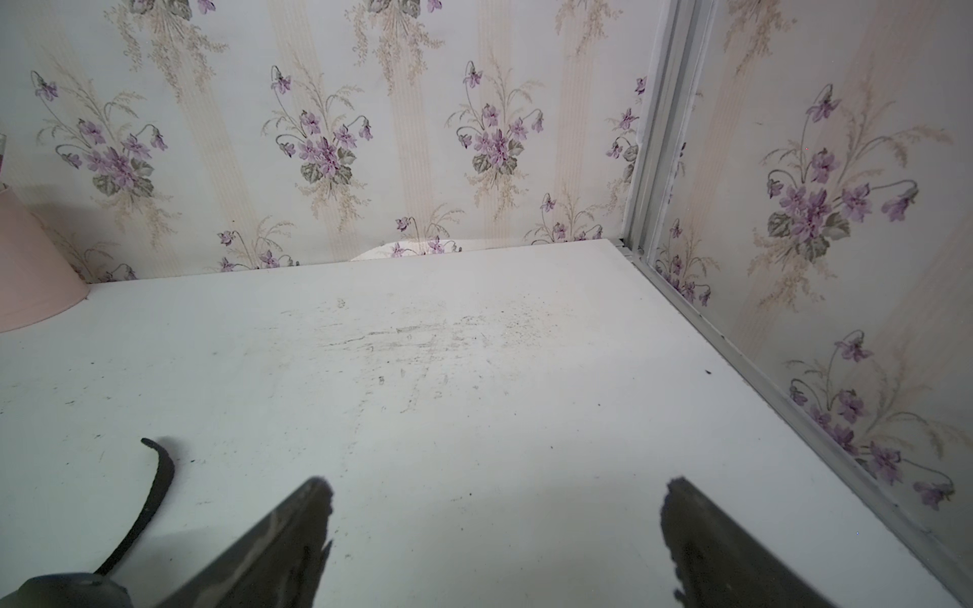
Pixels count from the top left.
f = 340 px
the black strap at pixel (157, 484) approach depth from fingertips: 7.8 cm
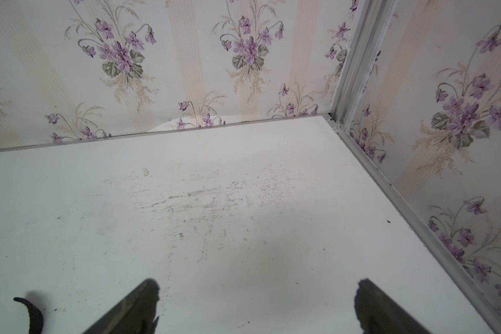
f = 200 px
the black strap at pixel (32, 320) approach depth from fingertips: 5.1 cm
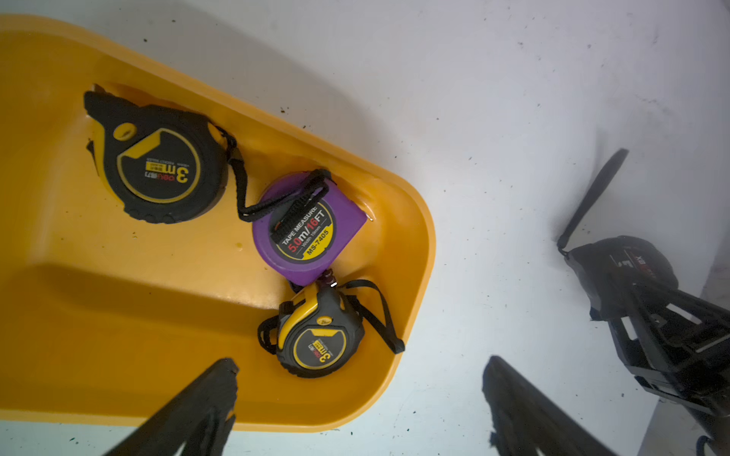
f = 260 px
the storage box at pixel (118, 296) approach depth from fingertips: 7.2 cm
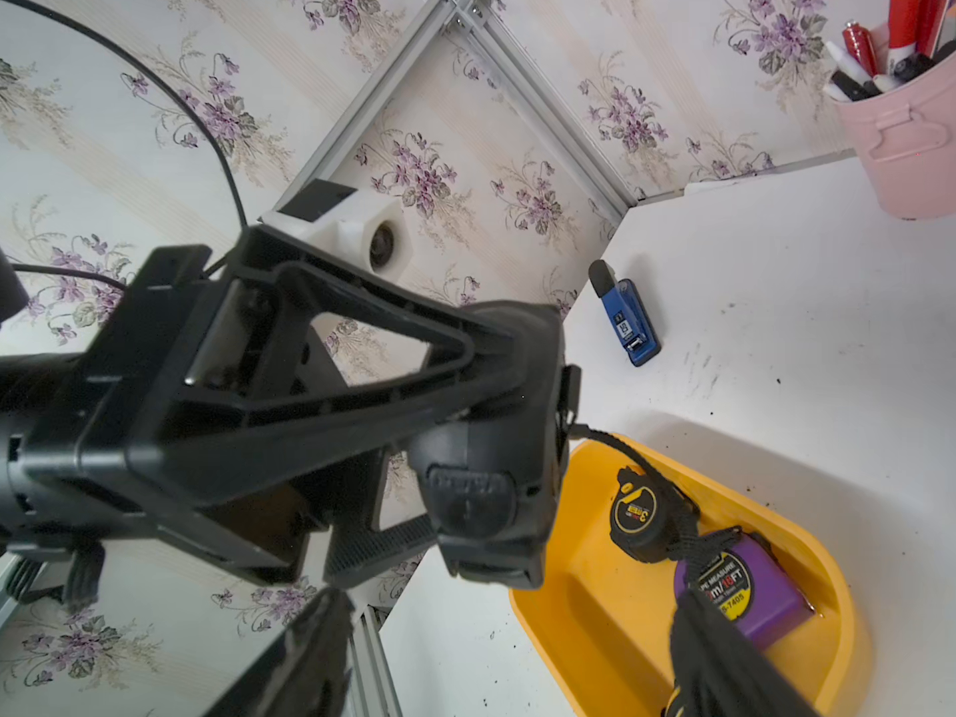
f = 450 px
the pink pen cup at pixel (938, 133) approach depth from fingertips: 28.0 cm
